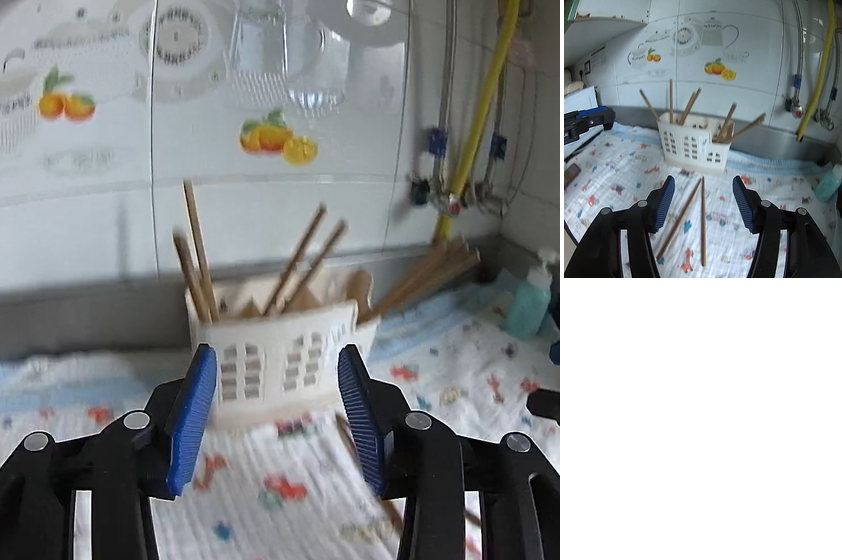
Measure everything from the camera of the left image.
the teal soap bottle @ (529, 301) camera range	481mm.
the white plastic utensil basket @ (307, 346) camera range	321mm.
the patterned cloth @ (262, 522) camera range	251mm.
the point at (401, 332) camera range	517mm.
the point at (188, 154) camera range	356mm.
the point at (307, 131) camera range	394mm.
